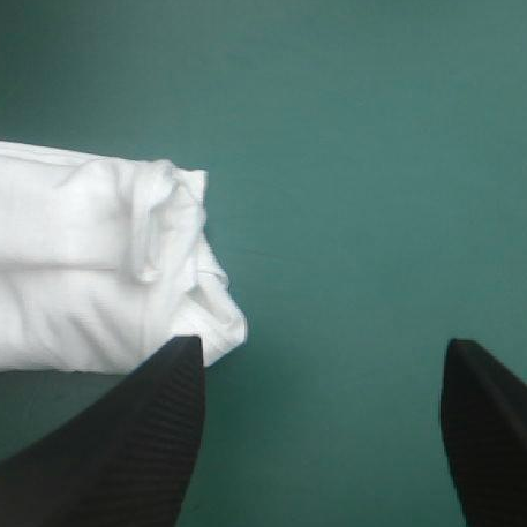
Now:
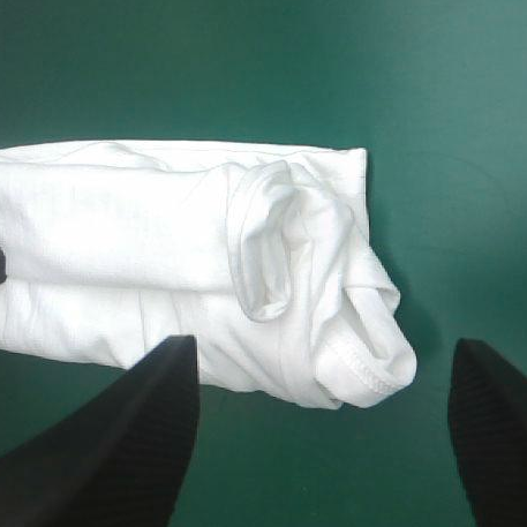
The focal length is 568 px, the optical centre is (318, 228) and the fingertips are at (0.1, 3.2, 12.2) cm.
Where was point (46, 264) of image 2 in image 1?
out of view
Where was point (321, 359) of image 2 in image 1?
[174, 326]
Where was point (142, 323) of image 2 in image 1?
out of view
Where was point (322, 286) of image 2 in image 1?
[183, 265]
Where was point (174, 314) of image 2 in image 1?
[11, 296]
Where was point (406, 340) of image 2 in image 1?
[240, 312]
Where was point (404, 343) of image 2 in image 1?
[239, 313]
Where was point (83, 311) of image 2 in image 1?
out of view
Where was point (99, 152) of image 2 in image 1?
out of view
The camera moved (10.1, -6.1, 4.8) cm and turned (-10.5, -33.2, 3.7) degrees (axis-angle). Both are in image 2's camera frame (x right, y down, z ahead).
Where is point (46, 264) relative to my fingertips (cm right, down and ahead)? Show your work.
In image 1: out of view, so can't triangulate
Depth by eye ~ 29.1 cm
Right of the camera = (x - centre x) * depth / focal length = (46 - 318) * 29.1 / 568 = -13.9 cm
Down from the camera = (y - centre y) * depth / focal length = (264 - 228) * 29.1 / 568 = 1.8 cm
Offset = (right, down, depth) - fingertips = (-13.9, 1.8, 29.1) - (0.1, 3.2, 12.2) = (-14.0, -1.4, 16.9) cm
Between the fingers? no
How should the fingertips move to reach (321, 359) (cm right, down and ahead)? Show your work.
In image 1: (174, 326)
Lens distortion: small
Without the rotation = (174, 326) rotated by (10.5, 33.2, -3.7) degrees = (517, 217)
Parallax in x = 517 - 321 = 196 px
Pixels from centre = 517 - 318 = 199 px
Depth = (focal length * move right - pixels from centre * move ahead) / parallax = (568 * 10.1 - 199 * 4.8) / 196 = (5736.8 - 955.2) / 196 = 4781.6 / 196 = 24.4 cm
Right of the camera = (x - centre x) * depth / focal length = (321 - 318) * 24.4 / 568 = 0.1 cm
Down from the camera = (y - centre y) * depth / focal length = (359 - 228) * 24.4 / 568 = 5.6 cm
Offset = (right, down, depth) - fingertips = (0.1, 5.6, 24.4) - (0.1, 3.2, 12.2) = (0.0, 2.4, 12.2) cm
Between the fingers? no
